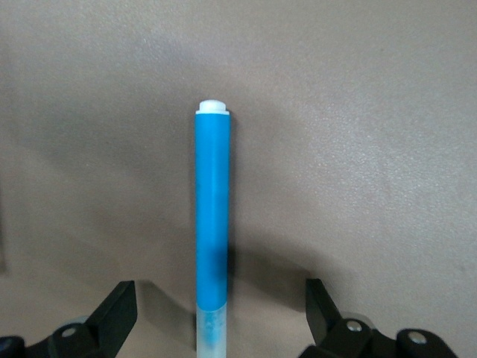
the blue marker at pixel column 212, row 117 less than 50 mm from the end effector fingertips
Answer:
Nope.
